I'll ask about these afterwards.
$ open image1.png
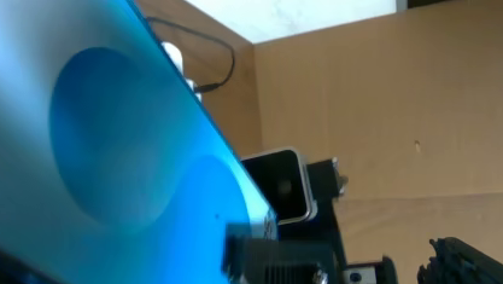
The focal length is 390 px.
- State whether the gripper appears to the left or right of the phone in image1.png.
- Right
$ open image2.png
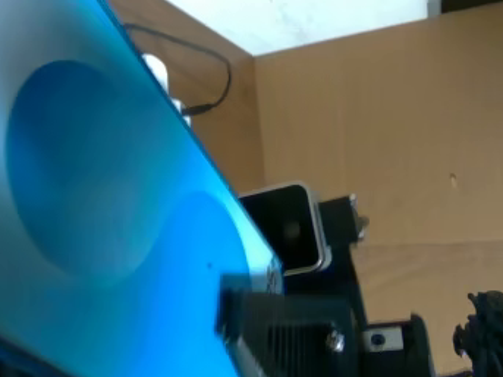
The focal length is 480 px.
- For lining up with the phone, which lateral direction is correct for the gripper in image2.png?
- Left
